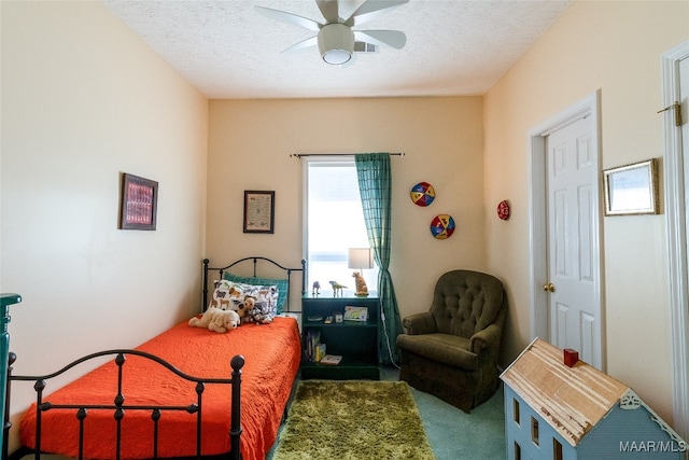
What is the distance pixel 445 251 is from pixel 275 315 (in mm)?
1905

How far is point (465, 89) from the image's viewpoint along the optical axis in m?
3.37

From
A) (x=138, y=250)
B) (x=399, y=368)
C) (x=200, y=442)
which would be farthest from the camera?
(x=399, y=368)

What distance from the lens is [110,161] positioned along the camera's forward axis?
220cm

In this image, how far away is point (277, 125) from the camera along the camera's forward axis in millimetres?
3580

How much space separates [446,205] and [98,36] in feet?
10.5

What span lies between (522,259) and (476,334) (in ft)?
2.52

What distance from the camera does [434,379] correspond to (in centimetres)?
268

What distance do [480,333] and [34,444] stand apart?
279 centimetres

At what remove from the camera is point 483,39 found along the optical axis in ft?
8.18

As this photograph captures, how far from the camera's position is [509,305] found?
297 cm

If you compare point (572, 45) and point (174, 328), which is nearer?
point (572, 45)

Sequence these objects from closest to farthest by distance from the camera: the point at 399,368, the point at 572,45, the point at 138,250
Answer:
the point at 572,45 < the point at 138,250 < the point at 399,368

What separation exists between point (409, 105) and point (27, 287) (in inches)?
136

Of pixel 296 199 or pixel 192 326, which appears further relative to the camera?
pixel 296 199

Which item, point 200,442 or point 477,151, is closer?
point 200,442

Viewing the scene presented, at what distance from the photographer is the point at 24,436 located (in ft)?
4.96

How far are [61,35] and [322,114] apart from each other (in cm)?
222

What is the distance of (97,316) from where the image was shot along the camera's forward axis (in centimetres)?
208

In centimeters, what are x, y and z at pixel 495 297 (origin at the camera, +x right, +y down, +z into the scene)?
(138, 62, 291)

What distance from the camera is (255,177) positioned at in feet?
11.7

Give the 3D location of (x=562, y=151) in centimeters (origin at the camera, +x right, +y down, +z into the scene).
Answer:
(162, -58, 238)

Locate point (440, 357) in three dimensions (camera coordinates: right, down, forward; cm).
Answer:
(78, 103, 260)
